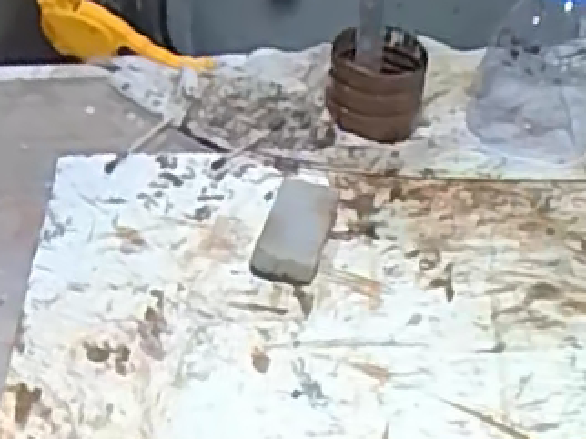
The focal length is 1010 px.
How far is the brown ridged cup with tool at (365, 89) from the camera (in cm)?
68.3
